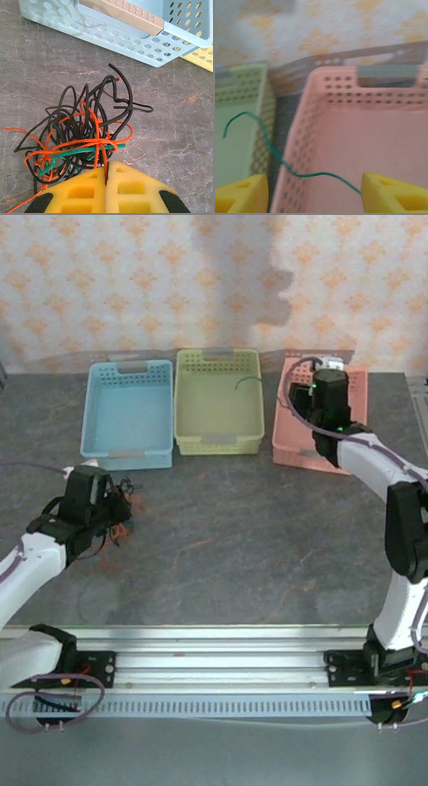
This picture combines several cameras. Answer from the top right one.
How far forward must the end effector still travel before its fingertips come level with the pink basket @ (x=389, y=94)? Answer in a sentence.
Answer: The pink basket @ (x=389, y=94) lies ahead of the gripper tips, along the gripper axis, by 21.3 cm.
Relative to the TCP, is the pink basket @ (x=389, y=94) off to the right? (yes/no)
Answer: Yes.
